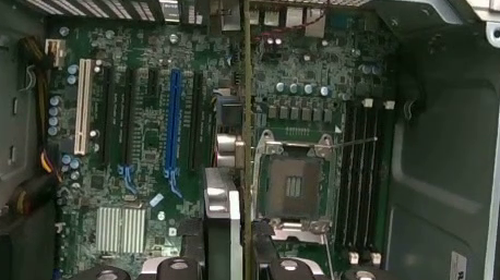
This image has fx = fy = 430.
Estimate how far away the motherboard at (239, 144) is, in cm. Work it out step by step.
Physical size ≈ 29.8 cm
Opposite edges: (56, 149), (378, 141)
Apparent size = √((378 - 56)² + (149 - 141)²) = 322 px
Distance from the camera = focal length · physical size / apparent size = 430 · 29.8 / 322 = 39.8 cm
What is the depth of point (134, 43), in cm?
39.5
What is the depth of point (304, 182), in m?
0.40
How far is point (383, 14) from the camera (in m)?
0.34
